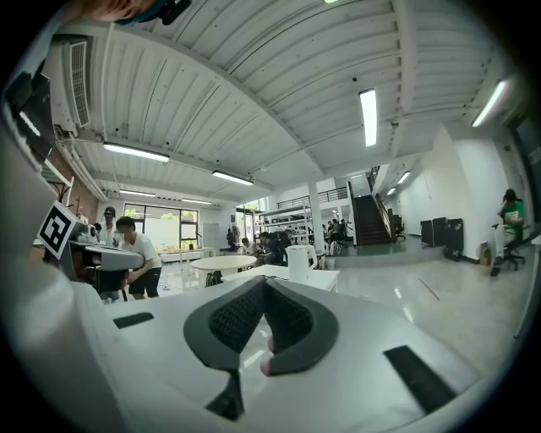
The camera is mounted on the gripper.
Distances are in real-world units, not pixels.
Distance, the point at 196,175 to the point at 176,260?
Going straight from the point at 196,175 to the point at 176,260 covers 13.2 ft.
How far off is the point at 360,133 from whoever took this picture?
The range from the camera to the point at 360,133 is 5.8 ft.
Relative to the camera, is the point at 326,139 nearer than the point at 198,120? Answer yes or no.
No.
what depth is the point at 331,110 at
The distance from the camera to the point at 331,110 comes out to 4.6 ft.
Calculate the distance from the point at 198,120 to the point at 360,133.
The distance from the point at 198,120 to the point at 360,133 is 9.0 ft.
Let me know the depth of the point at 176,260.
Measured from the camera, the point at 176,260 is 15.5 ft away.
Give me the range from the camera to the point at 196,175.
The point at 196,175 is at a depth of 10.1 ft.
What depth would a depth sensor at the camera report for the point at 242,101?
Judging by eye, the point at 242,101 is 4.2 ft from the camera.
